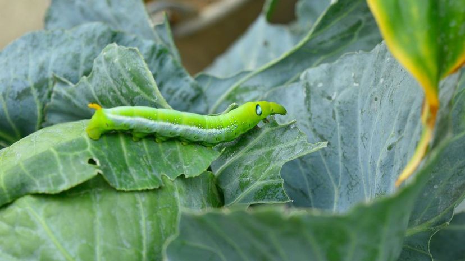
Measure the spot at column 124, row 82 to the large green leaf at column 352, row 128, straight line.
A) 2.5 centimeters B) 20.1 centimeters C) 10.1 centimeters D) 5.0 centimeters
Answer: C)
How far off is the large green leaf at column 352, row 128 from whoever took this picture?
A) 32.5 centimeters B) 19.6 centimeters
Answer: A)
Checking: how far is the spot at column 123, row 15 from my camera right now?
A) 250.8 centimeters B) 73.3 centimeters C) 135.6 centimeters D) 39.7 centimeters
Answer: D)
How far would I have to move to get from the spot at column 387, row 18 to the spot at column 123, row 15 in a straight line?
A) 12.4 centimeters B) 19.5 centimeters C) 7.9 centimeters
Answer: B)
